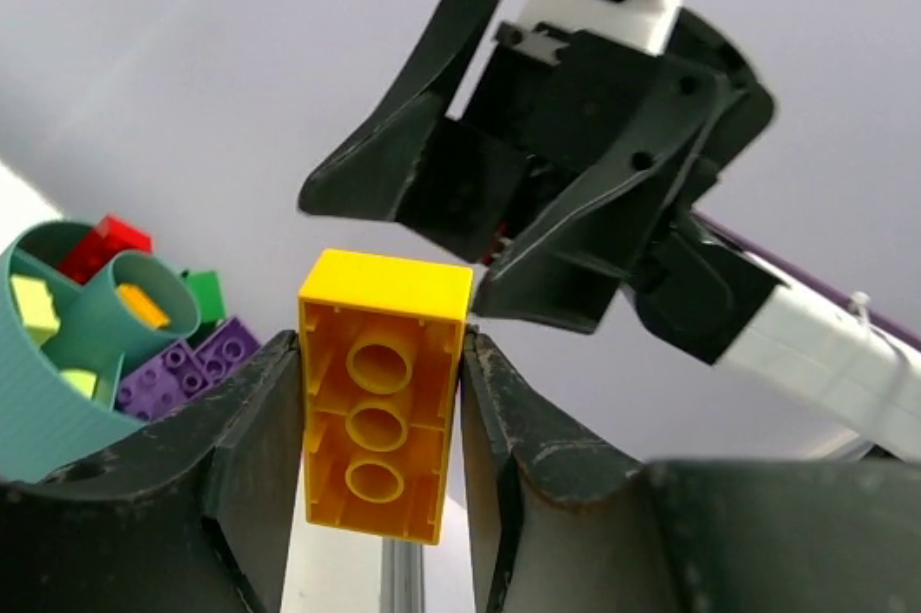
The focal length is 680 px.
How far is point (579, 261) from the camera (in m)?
0.234
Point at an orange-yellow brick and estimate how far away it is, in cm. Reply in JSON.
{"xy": [383, 320], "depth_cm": 13.2}
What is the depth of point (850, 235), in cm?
64.2
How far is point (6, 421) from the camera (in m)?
0.341
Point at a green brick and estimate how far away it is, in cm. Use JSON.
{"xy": [205, 289], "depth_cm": 42.6}
